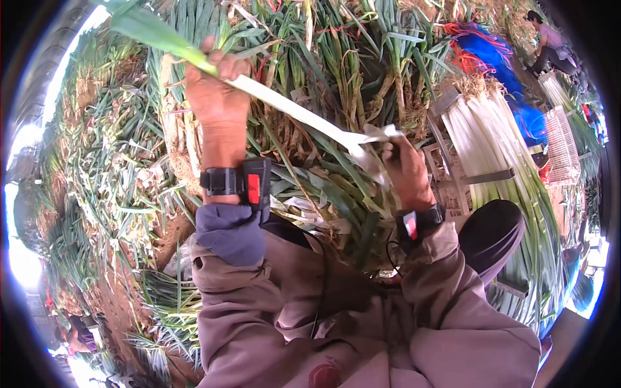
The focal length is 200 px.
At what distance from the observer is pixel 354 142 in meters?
0.353

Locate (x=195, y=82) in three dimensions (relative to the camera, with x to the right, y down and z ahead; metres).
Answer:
(-0.152, -0.146, 0.202)

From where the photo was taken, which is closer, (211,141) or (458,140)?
(211,141)

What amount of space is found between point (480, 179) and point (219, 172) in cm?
70.4

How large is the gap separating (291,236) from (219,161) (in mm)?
214

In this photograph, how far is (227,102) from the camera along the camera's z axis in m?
0.227

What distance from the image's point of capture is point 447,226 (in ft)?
0.952

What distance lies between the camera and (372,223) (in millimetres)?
518

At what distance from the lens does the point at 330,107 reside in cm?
76.1

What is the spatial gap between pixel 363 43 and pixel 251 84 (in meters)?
0.992

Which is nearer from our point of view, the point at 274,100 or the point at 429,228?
the point at 274,100

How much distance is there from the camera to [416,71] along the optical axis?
2.560ft

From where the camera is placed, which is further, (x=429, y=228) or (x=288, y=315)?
(x=288, y=315)

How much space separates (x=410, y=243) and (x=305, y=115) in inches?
11.08

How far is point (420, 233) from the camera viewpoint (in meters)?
0.300

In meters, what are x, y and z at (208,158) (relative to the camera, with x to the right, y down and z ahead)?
(-0.135, -0.045, 0.237)

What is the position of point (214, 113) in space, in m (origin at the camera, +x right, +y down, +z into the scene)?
(-0.122, -0.102, 0.219)

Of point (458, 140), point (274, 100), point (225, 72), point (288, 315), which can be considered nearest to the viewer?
point (225, 72)

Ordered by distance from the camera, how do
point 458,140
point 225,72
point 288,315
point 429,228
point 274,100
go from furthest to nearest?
point 458,140
point 288,315
point 429,228
point 274,100
point 225,72

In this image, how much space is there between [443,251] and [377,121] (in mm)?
641

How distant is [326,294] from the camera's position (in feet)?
1.165

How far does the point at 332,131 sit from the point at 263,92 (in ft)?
0.436

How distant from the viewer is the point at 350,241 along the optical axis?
56.3 cm
